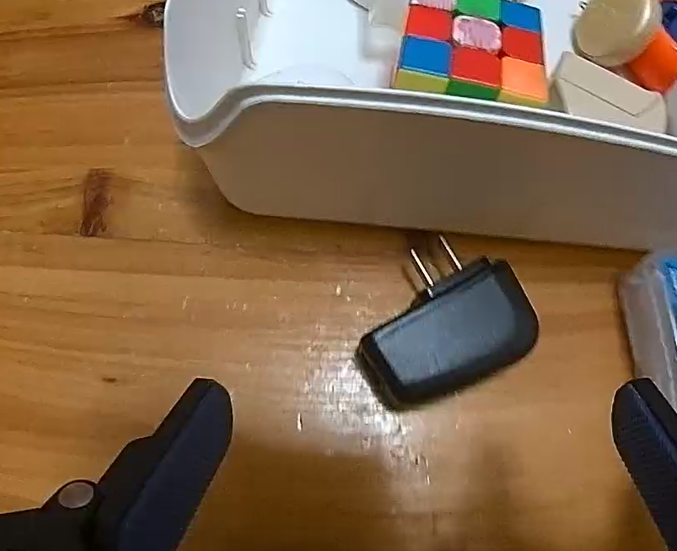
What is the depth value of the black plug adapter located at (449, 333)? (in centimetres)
about 16.5 centimeters
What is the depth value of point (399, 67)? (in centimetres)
about 16.1 centimeters
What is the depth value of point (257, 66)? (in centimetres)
about 22.3 centimeters
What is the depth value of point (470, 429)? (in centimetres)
about 17.6 centimeters
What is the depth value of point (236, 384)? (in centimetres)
about 17.9 centimeters
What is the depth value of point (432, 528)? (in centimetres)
about 16.4 centimeters
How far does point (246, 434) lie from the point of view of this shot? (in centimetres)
about 17.3 centimeters
